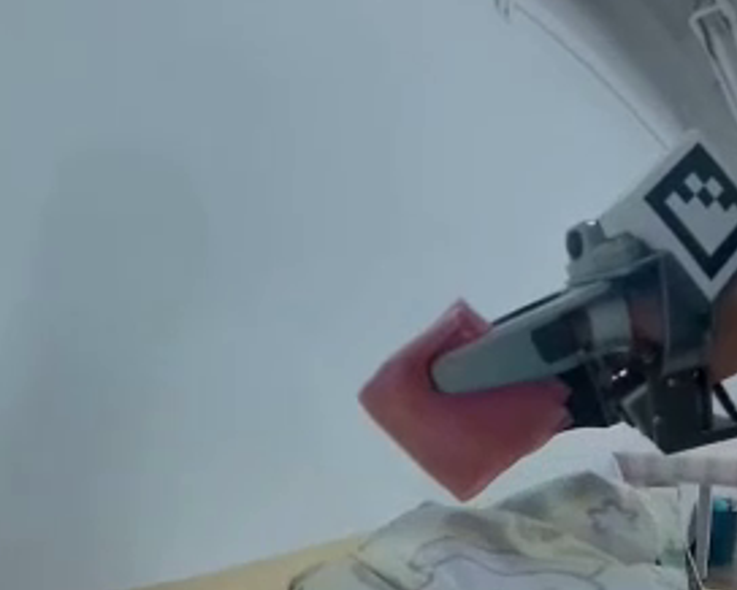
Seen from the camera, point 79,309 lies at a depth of 45 cm.
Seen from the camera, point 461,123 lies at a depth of 90 cm.
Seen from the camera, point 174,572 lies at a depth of 41 cm.
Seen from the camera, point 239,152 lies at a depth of 61 cm.
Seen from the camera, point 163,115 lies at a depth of 56 cm.
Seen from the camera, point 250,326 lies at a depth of 55 cm.
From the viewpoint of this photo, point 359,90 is 76 cm away.
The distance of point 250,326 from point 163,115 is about 33 cm.
